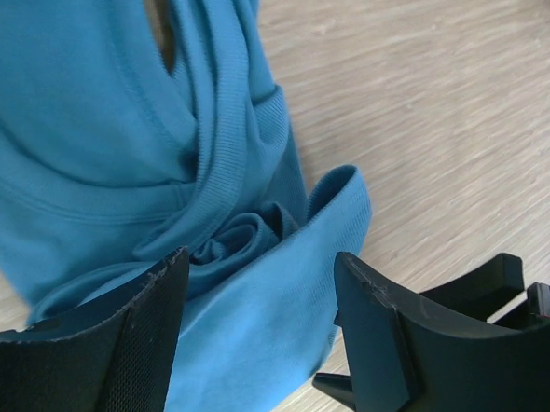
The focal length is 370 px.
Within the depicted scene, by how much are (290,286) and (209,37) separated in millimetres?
131

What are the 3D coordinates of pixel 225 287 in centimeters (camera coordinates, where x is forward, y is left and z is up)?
(18.4, 2.5, -4.1)

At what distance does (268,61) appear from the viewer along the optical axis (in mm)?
204

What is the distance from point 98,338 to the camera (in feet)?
0.22

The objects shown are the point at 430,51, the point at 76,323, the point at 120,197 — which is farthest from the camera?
the point at 430,51

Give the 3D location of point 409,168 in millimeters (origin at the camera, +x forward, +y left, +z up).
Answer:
(296, -109, 30)

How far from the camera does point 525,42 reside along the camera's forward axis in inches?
13.02

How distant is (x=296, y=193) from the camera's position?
0.764 ft

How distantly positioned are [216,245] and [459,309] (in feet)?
0.45

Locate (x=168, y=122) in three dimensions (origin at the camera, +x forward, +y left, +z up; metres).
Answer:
(0.159, 0.047, 0.036)

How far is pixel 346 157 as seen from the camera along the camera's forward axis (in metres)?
0.26

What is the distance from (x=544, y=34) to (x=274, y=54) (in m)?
0.30

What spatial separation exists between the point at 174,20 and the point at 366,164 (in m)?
0.16

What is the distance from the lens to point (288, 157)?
0.730 feet

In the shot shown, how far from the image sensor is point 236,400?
220mm

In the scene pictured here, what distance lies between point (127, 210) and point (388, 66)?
0.638ft

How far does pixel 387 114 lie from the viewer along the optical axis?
0.868 feet

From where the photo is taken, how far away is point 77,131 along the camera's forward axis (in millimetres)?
151

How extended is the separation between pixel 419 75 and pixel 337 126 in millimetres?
83

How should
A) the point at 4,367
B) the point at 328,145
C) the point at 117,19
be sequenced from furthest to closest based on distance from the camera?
1. the point at 328,145
2. the point at 117,19
3. the point at 4,367

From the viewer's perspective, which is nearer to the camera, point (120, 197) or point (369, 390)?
point (369, 390)

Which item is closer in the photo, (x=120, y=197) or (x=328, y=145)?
(x=120, y=197)

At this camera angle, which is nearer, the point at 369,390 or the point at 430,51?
the point at 369,390
